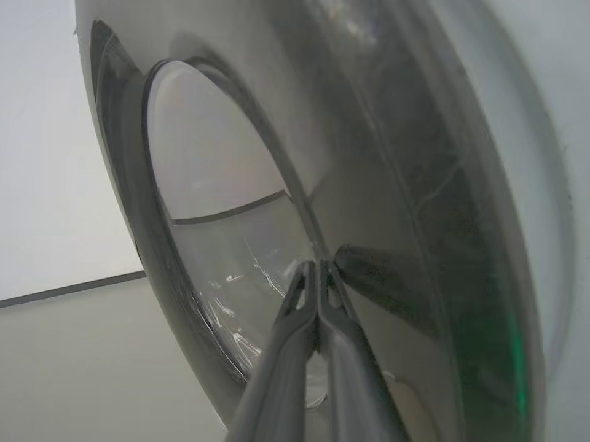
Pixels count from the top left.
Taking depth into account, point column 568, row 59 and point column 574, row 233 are 57mm apart.
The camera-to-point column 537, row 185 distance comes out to 105mm.
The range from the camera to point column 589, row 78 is 81mm.
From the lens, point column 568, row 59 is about 82mm away.
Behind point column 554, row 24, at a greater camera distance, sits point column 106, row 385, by 710mm.
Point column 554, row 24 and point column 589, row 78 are 19mm apart.
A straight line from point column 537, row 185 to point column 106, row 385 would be 1006mm long.
